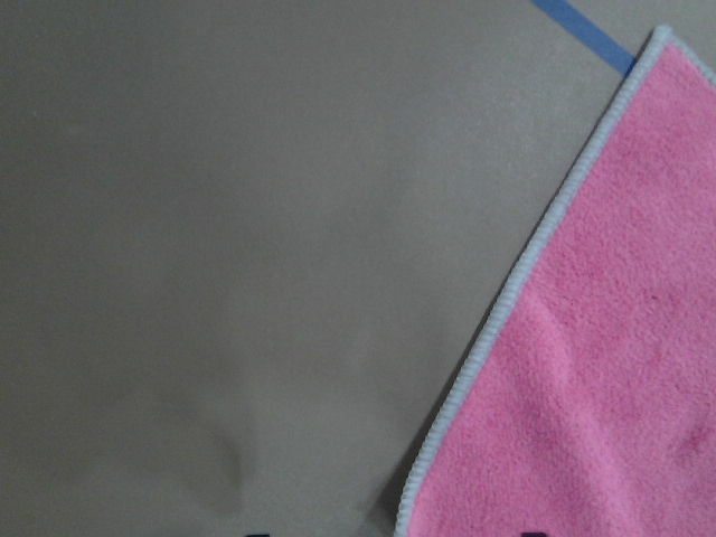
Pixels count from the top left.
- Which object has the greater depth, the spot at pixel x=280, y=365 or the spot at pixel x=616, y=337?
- The spot at pixel x=616, y=337, I'd say.
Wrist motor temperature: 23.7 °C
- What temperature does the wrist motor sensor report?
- The wrist motor sensor reports 23.7 °C.
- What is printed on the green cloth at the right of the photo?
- The cloth at the right is pink, not green, and no print can be seen on it.
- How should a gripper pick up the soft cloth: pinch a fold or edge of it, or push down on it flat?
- pinch a fold or edge
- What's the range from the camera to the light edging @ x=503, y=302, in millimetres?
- About 199 mm from the camera.
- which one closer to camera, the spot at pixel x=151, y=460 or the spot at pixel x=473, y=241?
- Pretty sure it's the spot at pixel x=151, y=460.
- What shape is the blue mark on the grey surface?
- It is a straight, narrow strip.
